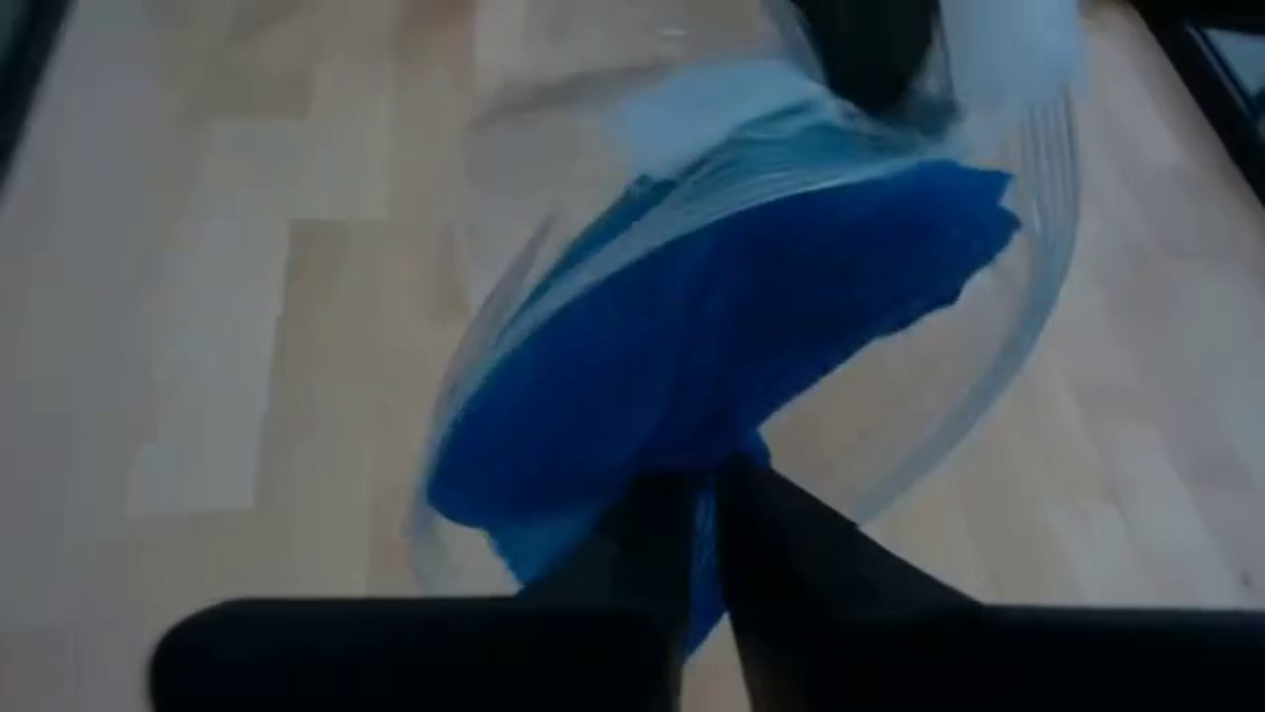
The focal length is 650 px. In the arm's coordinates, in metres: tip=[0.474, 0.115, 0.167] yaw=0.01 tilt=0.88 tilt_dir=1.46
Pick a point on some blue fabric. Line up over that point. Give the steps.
Blue fabric: at (639, 388)
Where the gripper would land: (699, 468)
Gap right in the picture ≈ -0.013 m
Gap up in the picture ≈ 0.006 m
Picture right, in the arm's axes = (cos(yaw), sin(yaw)) = (cos(0.01), sin(0.01)) = (1.000, 0.010)
Picture up, in the arm's axes = (-sin(yaw), cos(yaw)) = (-0.010, 1.000)
Move = gap right × picture right + gap up × picture up = -0.013 × (1.000, 0.010) + 0.006 × (-0.010, 1.000) = (-0.013, 0.006) m
New position = tip + move = (0.474, 0.115) + (-0.013, 0.006) = (0.461, 0.121) m
Length of the move = √((-0.013)² + 0.006²) = 0.014 m
Lined up already (within 0.02 m)? 0.014 < 0.02, so yes
